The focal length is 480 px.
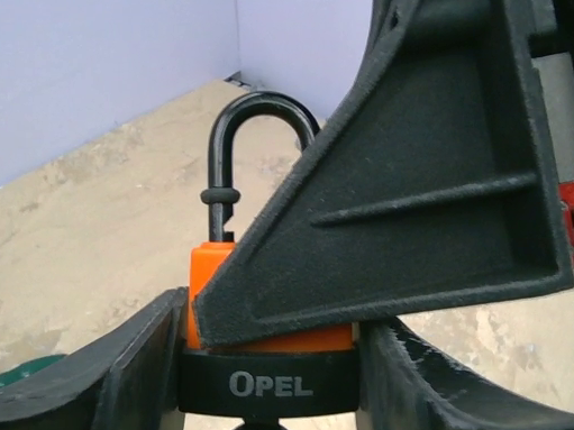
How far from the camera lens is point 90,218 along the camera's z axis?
601 millimetres

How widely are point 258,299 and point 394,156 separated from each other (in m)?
0.044

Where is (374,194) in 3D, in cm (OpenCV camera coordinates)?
(2.0, -0.4, 10.8)

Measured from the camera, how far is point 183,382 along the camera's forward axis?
0.261ft

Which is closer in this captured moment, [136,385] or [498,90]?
[136,385]

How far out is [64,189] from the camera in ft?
2.114

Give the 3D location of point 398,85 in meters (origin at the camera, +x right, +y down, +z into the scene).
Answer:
(0.025, -0.029, 0.107)

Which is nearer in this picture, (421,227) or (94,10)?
(421,227)

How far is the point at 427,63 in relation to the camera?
107 mm

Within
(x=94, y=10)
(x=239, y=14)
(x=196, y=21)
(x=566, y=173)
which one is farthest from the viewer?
(x=239, y=14)

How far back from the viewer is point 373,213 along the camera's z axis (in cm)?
10.7

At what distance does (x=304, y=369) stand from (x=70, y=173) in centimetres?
64.4

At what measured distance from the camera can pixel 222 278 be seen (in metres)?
0.109

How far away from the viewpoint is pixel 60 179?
0.658 m

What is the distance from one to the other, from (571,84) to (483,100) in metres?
0.017

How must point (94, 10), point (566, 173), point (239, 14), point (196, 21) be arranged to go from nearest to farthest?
point (566, 173) → point (94, 10) → point (196, 21) → point (239, 14)

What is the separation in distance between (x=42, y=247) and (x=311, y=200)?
540 mm

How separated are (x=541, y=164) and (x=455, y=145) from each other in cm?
1.8

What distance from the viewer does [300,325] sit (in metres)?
0.106

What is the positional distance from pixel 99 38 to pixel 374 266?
2.240 ft

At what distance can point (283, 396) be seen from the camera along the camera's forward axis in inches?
4.25

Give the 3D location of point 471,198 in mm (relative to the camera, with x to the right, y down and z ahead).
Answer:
(40, -4, 104)

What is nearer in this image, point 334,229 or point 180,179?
point 334,229
